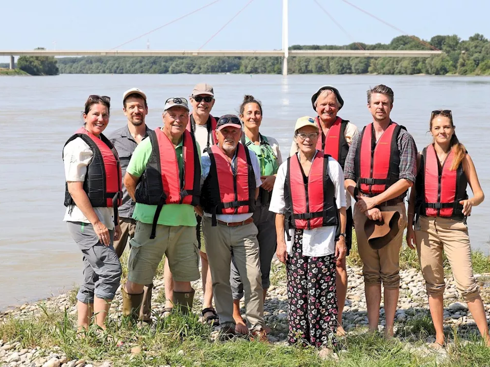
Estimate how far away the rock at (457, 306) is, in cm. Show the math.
Endpoints: (447, 307), (467, 305)
Physical size ≈ 16.8 cm
Size in pixels = √((467 - 447)² + (307 - 305)²) = 20 px
Focal length ≈ 690 px
Depth = focal length × physical size / size in pixels = 690 × 16.8 / 20 = 579.6 cm
